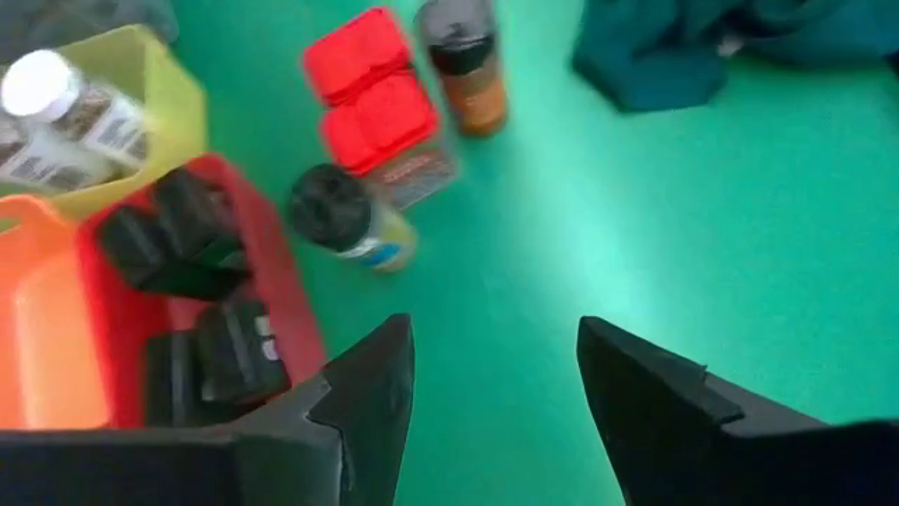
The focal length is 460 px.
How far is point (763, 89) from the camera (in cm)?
31.3
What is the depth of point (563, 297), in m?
0.31
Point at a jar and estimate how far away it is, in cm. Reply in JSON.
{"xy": [48, 93], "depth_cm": 29.2}
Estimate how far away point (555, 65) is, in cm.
34.6
